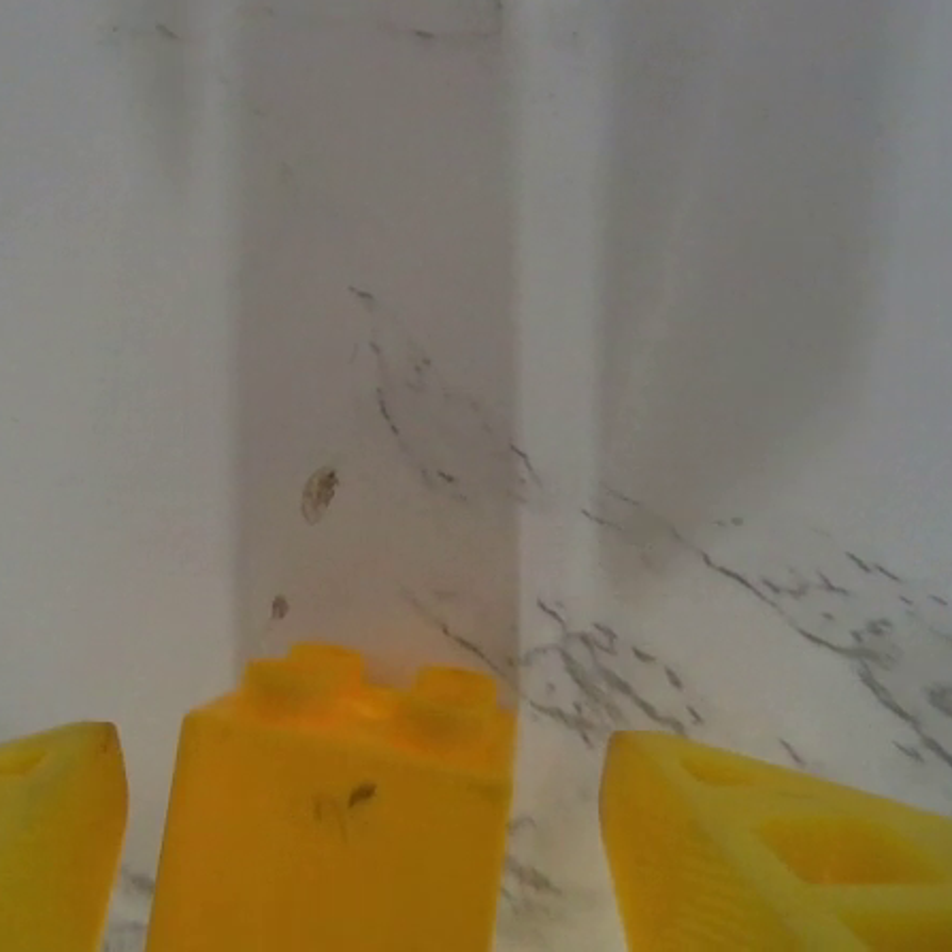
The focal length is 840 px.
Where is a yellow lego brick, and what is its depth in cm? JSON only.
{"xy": [329, 814], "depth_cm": 7.7}
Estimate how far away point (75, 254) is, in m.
0.124
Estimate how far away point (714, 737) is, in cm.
9.9
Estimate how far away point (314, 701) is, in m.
0.084
